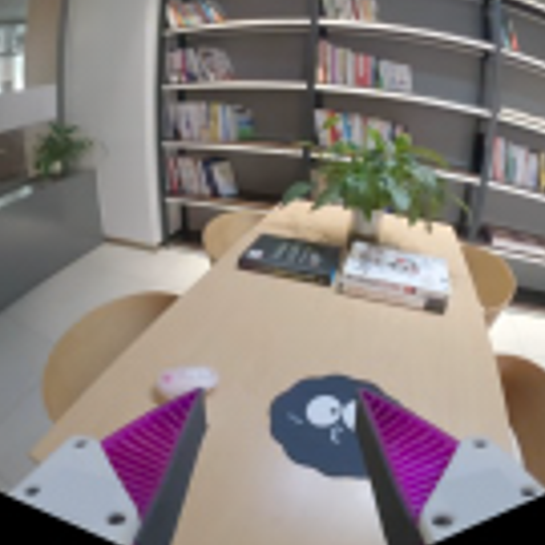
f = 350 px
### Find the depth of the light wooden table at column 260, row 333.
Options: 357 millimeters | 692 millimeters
692 millimeters

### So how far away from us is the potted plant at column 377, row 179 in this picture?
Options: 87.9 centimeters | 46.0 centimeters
87.9 centimeters

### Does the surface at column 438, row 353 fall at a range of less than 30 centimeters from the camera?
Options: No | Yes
No

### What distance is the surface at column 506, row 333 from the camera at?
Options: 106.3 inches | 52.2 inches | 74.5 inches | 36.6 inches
74.5 inches

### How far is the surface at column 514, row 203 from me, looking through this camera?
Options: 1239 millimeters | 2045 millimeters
2045 millimeters

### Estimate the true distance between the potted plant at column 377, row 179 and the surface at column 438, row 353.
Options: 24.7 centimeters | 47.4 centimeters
47.4 centimeters

